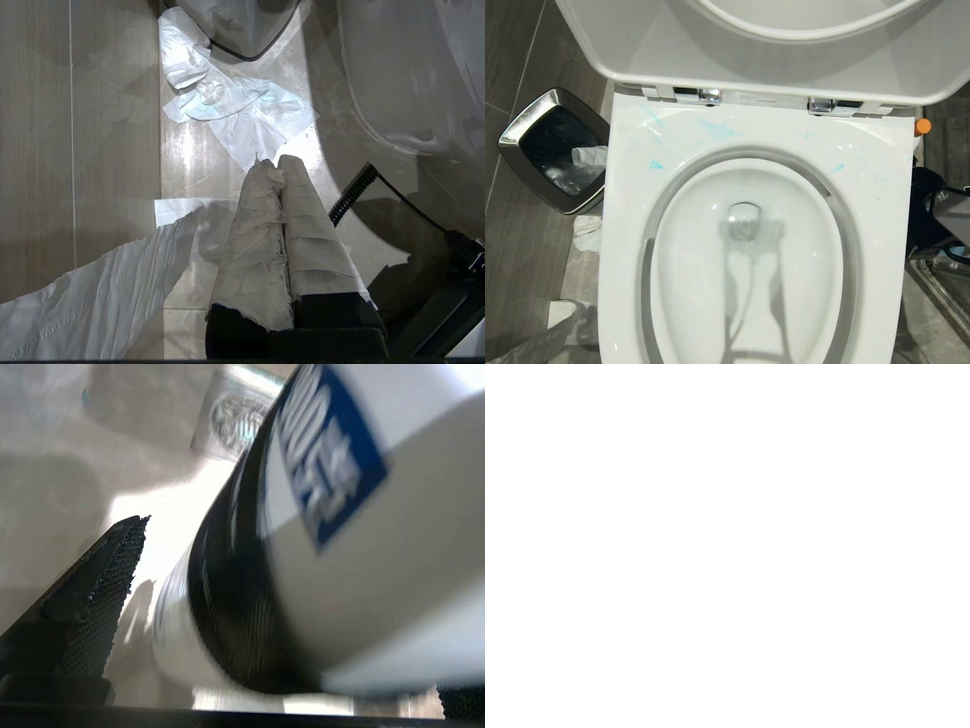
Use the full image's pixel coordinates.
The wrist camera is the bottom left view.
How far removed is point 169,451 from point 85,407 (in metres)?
0.079

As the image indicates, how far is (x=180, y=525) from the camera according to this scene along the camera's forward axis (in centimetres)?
27.0

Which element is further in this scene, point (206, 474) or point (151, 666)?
point (206, 474)

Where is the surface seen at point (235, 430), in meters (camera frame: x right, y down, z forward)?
(-0.008, -0.115, 0.323)

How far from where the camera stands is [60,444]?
258 millimetres

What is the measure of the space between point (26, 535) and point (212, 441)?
0.577ft

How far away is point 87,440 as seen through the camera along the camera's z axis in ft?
0.877

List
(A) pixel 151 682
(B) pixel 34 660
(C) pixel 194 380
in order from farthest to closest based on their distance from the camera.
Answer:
(C) pixel 194 380
(A) pixel 151 682
(B) pixel 34 660

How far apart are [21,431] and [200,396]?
163 mm

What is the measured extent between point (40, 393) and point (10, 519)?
0.115 meters

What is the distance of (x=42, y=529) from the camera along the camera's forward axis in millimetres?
232

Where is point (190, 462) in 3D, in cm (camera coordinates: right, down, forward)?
(-4.7, -7.6, 29.5)

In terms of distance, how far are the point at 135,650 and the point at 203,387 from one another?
0.851 feet

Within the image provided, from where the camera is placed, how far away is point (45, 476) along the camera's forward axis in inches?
9.65

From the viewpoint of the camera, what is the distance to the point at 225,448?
1.025ft

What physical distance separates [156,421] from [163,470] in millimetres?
52

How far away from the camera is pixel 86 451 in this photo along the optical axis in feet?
0.866

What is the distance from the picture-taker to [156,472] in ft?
0.918

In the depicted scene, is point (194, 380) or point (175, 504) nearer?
point (175, 504)

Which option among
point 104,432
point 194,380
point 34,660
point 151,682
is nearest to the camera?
point 34,660

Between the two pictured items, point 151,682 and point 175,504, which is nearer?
point 151,682

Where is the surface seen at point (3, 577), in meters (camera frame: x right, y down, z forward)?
(-0.161, 0.021, 0.213)

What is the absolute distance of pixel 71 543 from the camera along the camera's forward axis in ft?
0.773
